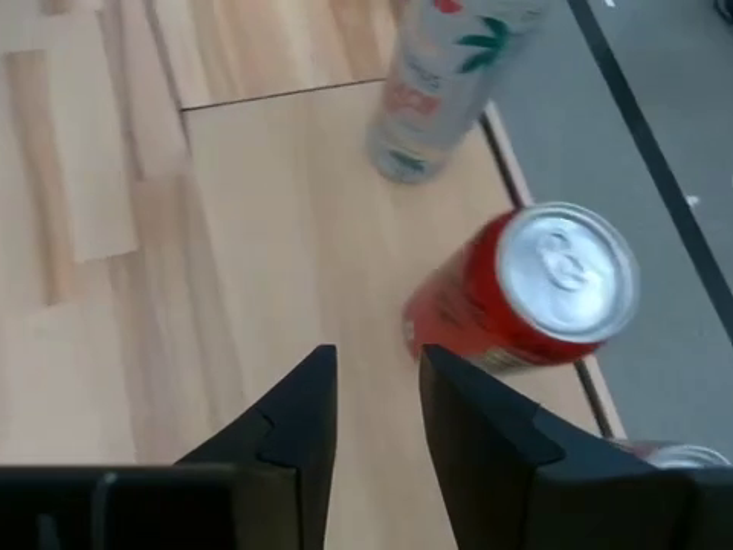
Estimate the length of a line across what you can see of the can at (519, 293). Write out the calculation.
True span ≈ 6.1 cm
Opposite edges: (513, 210), (526, 366)
Apparent span = √((526 - 513)² + (366 - 210)²) = 157 px
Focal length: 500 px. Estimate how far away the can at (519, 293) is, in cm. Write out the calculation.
Depth = focal length · true span / apparent span = 500 · 6.1 / 157 = 19.4 cm
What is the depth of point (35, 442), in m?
0.297
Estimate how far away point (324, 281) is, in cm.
30.3
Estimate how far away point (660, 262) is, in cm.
137.8
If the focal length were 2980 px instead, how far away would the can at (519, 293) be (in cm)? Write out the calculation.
Depth = focal length · true span / apparent span = 2980 · 6.1 / 157 = 115.8 cm
